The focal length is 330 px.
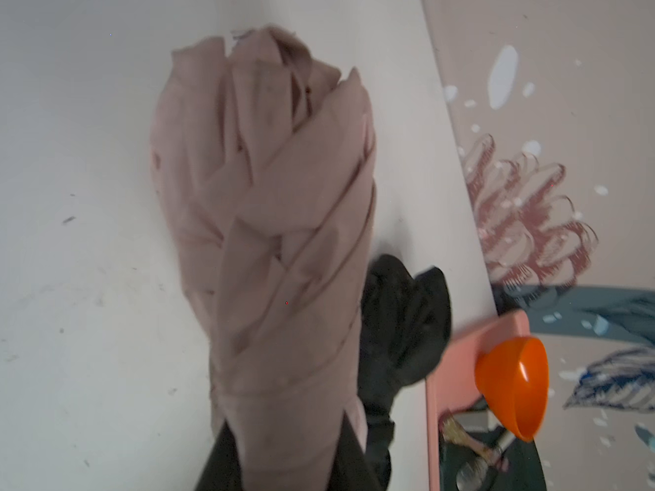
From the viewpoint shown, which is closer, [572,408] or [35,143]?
[35,143]

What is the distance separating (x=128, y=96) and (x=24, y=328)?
0.128 meters

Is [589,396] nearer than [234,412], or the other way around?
[234,412]

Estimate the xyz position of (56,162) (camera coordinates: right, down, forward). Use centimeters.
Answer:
(-14.2, -4.1, 15.5)

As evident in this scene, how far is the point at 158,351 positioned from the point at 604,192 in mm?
497

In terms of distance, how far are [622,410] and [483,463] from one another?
0.831 feet

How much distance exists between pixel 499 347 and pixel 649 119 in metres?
0.276

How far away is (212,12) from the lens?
8.32 inches

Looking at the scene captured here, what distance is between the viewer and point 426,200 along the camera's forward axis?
0.397 metres

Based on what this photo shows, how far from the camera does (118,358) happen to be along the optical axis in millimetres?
180

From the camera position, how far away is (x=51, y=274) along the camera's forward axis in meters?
0.157

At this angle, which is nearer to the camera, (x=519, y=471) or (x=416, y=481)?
(x=416, y=481)

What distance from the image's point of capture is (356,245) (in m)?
0.076

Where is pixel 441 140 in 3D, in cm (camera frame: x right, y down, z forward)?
(13.5, -12.0, 41.5)

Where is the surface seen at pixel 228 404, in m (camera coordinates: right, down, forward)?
(-0.020, 0.030, 0.068)

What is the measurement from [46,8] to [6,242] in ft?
0.377

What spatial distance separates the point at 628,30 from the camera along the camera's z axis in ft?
1.136

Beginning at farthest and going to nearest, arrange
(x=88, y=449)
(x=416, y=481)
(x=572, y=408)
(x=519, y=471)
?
(x=572, y=408) → (x=519, y=471) → (x=416, y=481) → (x=88, y=449)

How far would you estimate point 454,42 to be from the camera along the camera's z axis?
16.77 inches

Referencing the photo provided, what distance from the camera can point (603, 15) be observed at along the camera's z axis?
1.146 feet

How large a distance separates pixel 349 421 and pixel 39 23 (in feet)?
0.724

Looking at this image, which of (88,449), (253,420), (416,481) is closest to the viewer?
(253,420)

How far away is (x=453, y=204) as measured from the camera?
1.430ft
